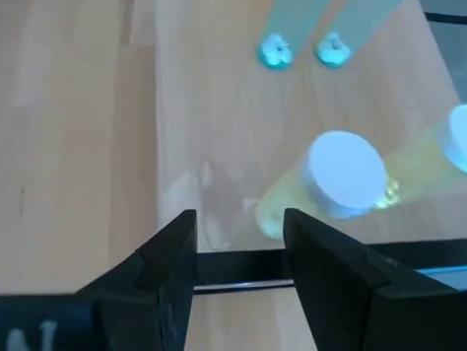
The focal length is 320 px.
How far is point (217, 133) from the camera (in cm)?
16.7
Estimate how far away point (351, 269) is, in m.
0.07
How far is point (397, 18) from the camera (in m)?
0.23
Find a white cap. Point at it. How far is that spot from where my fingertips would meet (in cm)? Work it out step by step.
Where the fingertips would meet: at (246, 226), depth ~ 10.9 cm
White cap: at (344, 173), depth ~ 10.0 cm
Forward = object depth - fingertip depth = 10.0 - 10.9 = -0.9 cm
Right of the fingertips ~ 3.0 cm
Down from the fingertips ~ -1.8 cm
Distance = sqrt(forward**2 + right**2 + down**2) = sqrt((-0.9)**2 + 3.0**2 + (-1.8)**2) = 3.6 cm
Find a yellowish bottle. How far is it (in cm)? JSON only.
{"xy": [464, 150], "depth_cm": 11.4}
